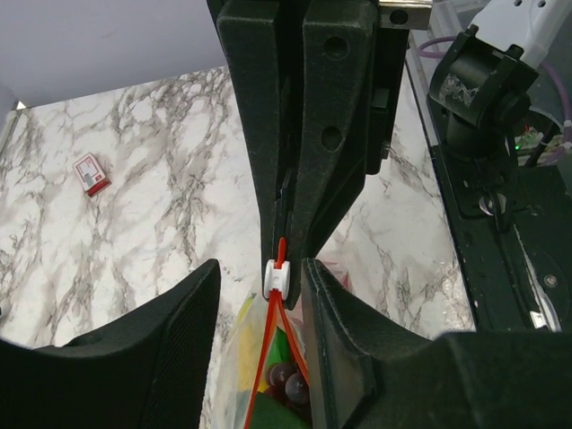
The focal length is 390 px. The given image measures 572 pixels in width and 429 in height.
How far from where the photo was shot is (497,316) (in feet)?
1.261

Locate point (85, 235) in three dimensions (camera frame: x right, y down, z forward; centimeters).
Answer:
(-28.7, 3.0, 55.0)

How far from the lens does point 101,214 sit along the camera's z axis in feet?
1.848

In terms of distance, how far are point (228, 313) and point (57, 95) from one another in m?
0.624

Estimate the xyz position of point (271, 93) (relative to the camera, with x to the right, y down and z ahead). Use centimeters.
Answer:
(-0.5, -4.4, 14.3)

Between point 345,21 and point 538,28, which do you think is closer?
point 345,21

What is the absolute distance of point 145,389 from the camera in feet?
0.209

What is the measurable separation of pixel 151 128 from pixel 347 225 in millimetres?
370

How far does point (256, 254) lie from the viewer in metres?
0.475

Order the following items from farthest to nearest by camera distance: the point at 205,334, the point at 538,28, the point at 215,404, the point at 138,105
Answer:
the point at 138,105 > the point at 215,404 > the point at 538,28 > the point at 205,334

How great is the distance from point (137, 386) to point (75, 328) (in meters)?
0.496

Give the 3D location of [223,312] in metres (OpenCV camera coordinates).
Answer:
(-0.073, 0.114, 0.447)

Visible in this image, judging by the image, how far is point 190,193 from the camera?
0.546 m

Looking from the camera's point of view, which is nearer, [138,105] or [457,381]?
[457,381]

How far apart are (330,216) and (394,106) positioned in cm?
5.8

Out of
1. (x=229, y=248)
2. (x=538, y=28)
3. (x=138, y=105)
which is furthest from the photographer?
(x=138, y=105)

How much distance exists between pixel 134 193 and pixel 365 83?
49.6cm

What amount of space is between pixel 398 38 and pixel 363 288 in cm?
32.0

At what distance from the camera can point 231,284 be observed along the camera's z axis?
1.515 feet

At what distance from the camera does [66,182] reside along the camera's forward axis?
613 mm

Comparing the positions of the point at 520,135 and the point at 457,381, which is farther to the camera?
the point at 520,135

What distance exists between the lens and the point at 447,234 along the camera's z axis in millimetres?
436

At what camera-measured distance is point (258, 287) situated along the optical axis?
45.2 centimetres
